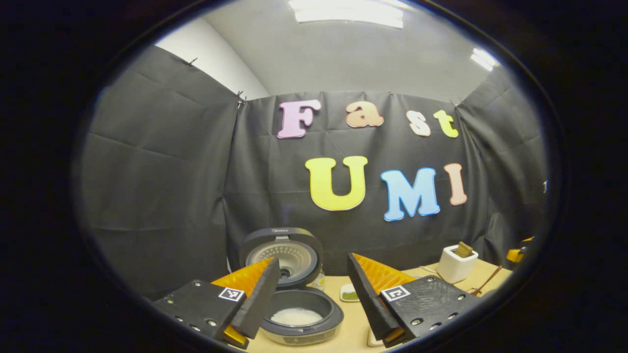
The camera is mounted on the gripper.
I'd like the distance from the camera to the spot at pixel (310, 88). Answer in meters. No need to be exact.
2.66 meters
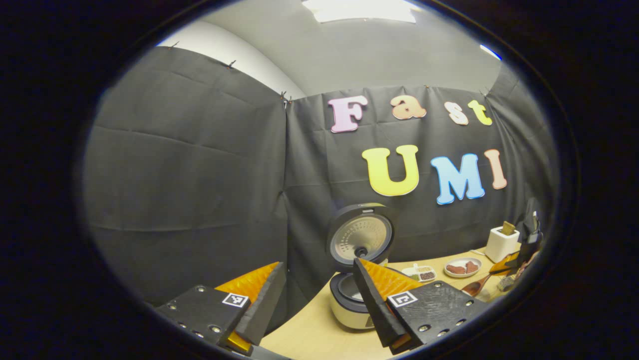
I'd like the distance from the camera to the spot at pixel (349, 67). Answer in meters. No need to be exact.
2.11 meters
